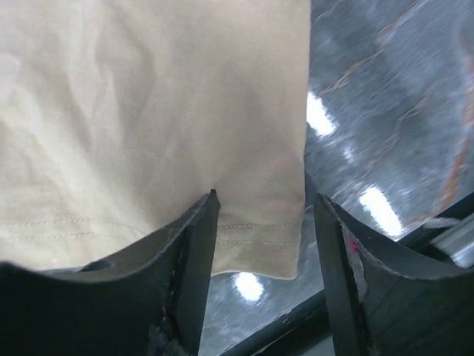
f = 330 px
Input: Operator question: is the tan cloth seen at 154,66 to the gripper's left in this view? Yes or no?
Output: Yes
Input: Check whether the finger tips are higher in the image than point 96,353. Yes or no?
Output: Yes.
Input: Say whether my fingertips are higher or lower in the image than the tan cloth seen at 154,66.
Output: In the image, the fingertips appear lower than the tan cloth seen at 154,66.
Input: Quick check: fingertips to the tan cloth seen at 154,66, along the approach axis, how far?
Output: 4.1 cm ahead.
